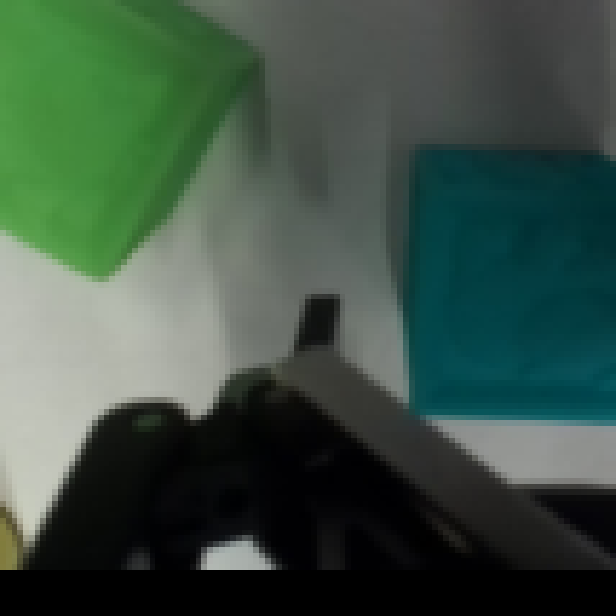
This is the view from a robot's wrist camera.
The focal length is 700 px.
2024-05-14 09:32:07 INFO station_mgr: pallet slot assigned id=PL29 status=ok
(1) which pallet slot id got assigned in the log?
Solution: The assigned pallet slot id is PL29.
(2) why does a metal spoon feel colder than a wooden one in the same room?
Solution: Metal conducts heat away from your hand faster than wood does.
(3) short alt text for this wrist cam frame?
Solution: Robot gripper above two coloured blocks
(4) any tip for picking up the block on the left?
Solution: Rotate the gripper to match its angled sides
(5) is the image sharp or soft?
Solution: Soft and a bit blurry
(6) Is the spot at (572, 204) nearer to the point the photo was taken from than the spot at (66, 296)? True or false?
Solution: true
